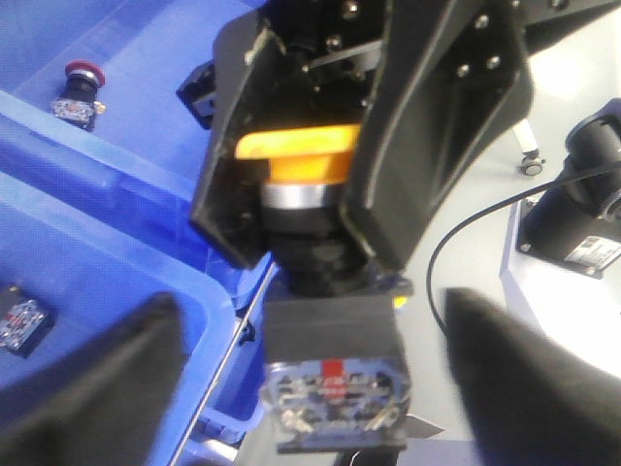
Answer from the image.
more remote of the point at (408, 17) and the point at (568, 297) = point at (568, 297)
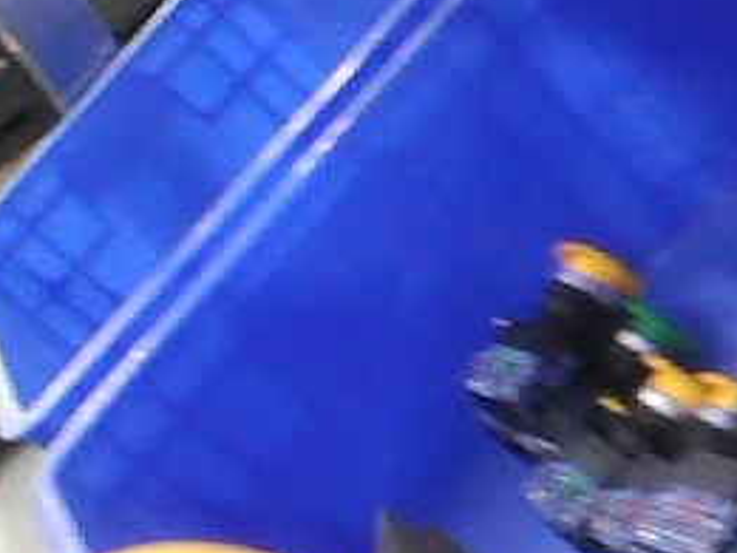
more remote of the point at (704, 409) and the point at (420, 421) = point at (420, 421)
